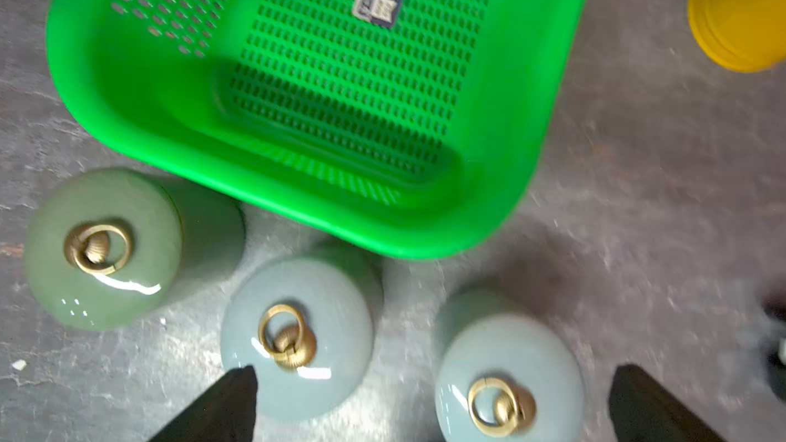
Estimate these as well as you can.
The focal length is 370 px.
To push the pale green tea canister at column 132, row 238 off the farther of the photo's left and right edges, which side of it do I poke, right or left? left
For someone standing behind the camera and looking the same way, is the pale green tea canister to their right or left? left
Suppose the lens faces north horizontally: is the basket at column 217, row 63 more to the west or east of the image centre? west
